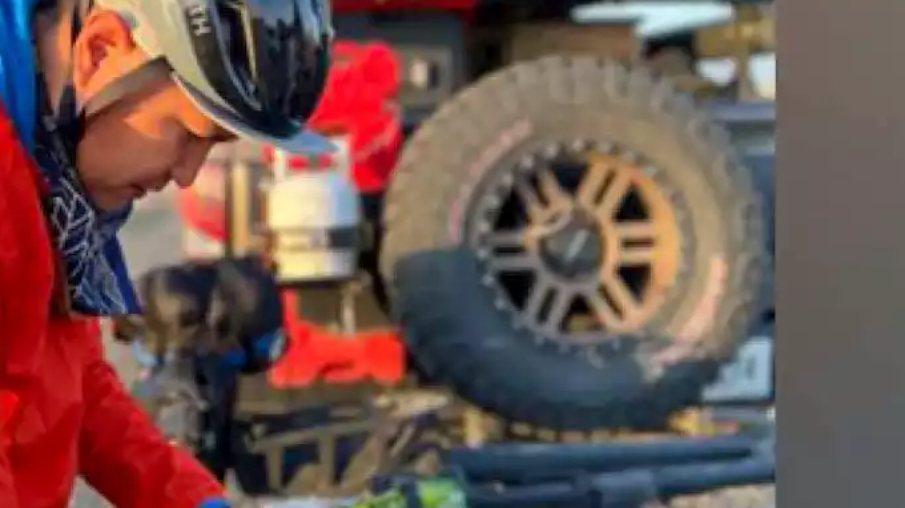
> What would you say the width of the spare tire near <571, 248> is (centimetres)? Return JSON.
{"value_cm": 75.0}
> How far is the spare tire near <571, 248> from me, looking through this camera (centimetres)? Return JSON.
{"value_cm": 442.5}
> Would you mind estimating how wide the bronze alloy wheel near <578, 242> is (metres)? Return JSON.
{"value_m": 0.411}
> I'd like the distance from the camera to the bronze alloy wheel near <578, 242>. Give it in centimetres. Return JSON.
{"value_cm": 442.5}
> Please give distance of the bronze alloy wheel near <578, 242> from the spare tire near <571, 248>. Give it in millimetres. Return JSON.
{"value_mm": 17}
